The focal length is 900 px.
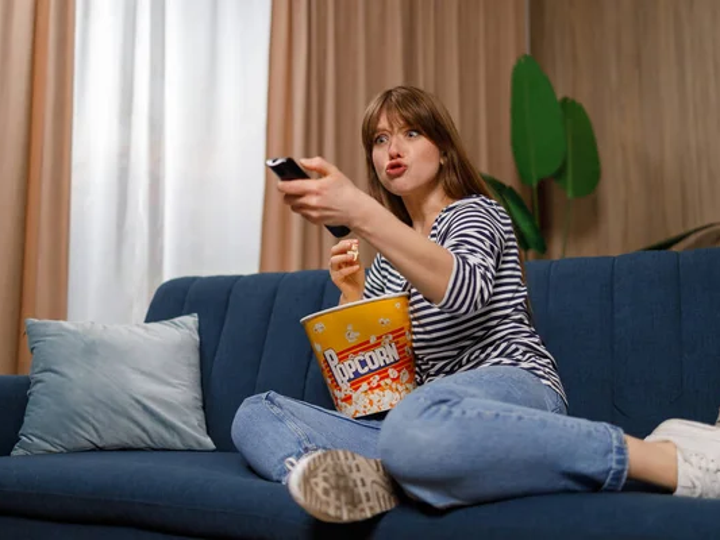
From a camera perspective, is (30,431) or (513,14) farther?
(513,14)

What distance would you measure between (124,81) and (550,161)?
5.27 feet

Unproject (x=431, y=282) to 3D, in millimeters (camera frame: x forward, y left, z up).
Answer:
(1296, -103, -19)

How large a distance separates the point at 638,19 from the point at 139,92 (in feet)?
6.50

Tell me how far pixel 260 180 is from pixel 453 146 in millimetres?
1627

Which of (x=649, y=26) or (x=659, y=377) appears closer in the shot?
(x=659, y=377)

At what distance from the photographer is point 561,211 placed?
12.6 feet

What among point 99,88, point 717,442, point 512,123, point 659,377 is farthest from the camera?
point 512,123

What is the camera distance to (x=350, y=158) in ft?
11.3

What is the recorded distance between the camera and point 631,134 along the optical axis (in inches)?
141

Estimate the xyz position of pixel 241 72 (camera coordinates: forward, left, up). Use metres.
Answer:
(3.27, 0.43, 0.72)

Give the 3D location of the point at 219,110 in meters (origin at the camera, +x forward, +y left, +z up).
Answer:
(3.22, 0.50, 0.57)

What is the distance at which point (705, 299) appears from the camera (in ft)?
5.69

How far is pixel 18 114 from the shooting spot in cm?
269

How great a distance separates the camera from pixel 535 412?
1.12m

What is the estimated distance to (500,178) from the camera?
12.7 feet

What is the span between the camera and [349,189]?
124cm

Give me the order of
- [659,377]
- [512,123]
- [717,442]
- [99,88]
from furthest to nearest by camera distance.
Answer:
[512,123]
[99,88]
[659,377]
[717,442]

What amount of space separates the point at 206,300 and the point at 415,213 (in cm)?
81

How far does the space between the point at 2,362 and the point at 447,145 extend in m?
1.59

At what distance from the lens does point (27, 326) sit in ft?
7.11

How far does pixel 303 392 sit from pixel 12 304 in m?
1.05

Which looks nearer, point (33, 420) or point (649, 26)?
point (33, 420)
